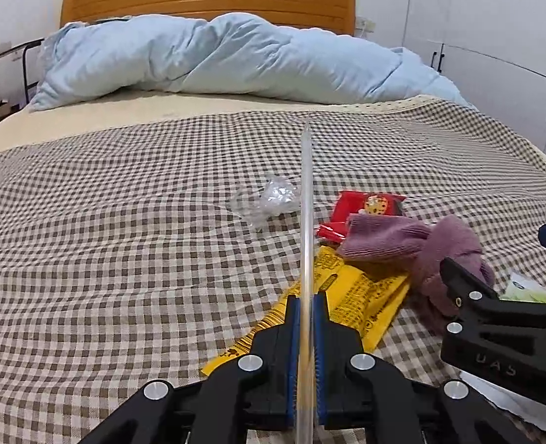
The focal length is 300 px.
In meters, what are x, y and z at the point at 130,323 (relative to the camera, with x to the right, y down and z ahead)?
(-0.106, 0.073, 0.198)

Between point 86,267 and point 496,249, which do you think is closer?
point 86,267

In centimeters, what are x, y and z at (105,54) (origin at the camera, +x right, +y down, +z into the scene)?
(-52.9, -50.9, 72.7)

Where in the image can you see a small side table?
(2, 64)

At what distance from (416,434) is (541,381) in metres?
0.079

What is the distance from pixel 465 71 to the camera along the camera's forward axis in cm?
127.8

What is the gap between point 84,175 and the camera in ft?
1.260

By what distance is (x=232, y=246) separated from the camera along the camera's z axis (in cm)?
27.3

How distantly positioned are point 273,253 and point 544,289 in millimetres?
290

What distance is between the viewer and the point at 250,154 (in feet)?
1.441

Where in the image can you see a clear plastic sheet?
(306, 212)

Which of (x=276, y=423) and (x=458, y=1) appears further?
(x=458, y=1)

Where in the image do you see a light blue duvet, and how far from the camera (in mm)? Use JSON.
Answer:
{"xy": [230, 59], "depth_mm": 671}

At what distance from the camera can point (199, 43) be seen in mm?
696

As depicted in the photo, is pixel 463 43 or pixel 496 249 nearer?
pixel 496 249

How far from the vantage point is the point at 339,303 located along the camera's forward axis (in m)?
0.186

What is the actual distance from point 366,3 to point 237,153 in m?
1.851

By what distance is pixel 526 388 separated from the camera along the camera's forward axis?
0.251 feet

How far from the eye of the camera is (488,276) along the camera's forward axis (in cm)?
18.1

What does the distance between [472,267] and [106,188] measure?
1.313 feet
